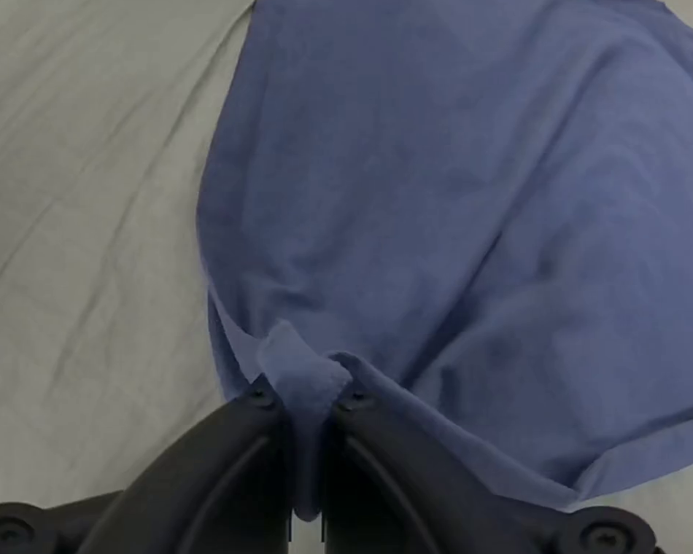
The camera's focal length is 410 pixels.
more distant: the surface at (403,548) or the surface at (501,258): surface at (501,258)
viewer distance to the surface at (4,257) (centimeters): 15
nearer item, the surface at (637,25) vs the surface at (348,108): surface at (348,108)
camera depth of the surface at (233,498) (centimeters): 7
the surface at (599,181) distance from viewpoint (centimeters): 22
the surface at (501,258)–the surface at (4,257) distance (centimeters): 23
